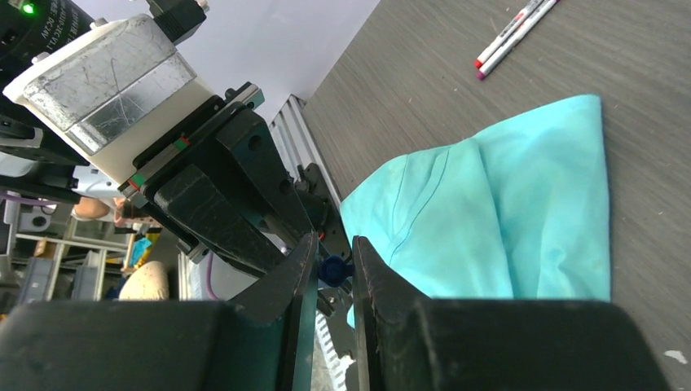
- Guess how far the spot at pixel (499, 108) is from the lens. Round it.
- Approx. 15 inches
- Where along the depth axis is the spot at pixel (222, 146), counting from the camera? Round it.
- Approx. 6 inches
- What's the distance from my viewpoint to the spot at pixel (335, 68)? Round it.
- Approx. 25 inches
